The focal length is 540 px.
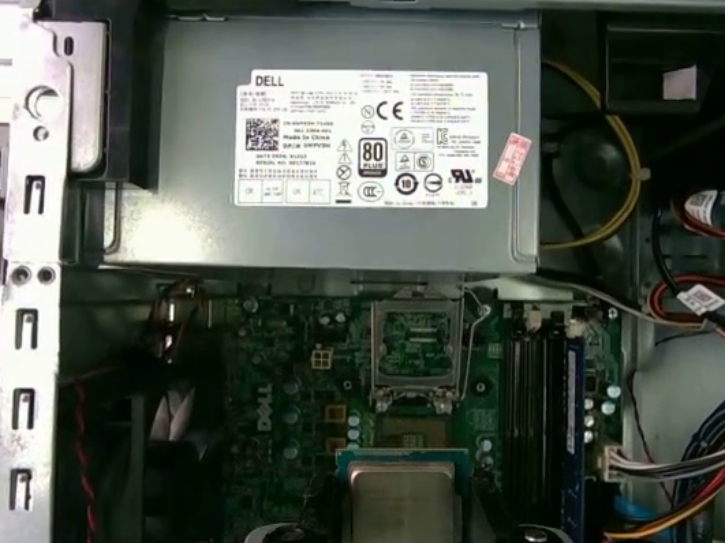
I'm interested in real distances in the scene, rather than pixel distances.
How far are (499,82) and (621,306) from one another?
0.584ft

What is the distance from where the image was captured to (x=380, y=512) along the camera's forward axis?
0.495 feet

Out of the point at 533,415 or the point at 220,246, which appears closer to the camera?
the point at 220,246

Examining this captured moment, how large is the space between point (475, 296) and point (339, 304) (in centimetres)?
7.7

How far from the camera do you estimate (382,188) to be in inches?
6.55

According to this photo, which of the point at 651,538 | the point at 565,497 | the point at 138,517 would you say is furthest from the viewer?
the point at 565,497

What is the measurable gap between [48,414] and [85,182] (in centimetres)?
6.7

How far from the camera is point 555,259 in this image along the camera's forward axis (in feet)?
1.037

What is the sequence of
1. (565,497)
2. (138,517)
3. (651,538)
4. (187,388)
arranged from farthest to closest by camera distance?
(565,497)
(651,538)
(187,388)
(138,517)

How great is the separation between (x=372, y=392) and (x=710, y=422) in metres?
0.168

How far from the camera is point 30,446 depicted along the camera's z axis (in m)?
0.148

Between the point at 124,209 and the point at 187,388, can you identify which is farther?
the point at 187,388

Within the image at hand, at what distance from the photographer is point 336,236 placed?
166mm

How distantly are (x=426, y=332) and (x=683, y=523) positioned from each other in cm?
15.5

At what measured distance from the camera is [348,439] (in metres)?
0.300

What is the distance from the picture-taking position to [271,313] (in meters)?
0.307

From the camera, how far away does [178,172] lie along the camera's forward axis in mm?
167

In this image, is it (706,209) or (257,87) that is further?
(706,209)

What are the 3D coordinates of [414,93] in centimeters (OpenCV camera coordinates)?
(1.6, -5.5, 16.8)

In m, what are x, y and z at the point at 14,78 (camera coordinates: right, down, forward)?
(-0.099, -0.055, 0.155)

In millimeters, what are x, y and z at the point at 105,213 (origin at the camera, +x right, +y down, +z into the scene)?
(-78, -18, 165)

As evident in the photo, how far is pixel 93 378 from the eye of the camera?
0.607 ft

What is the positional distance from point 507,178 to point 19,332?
0.148 metres
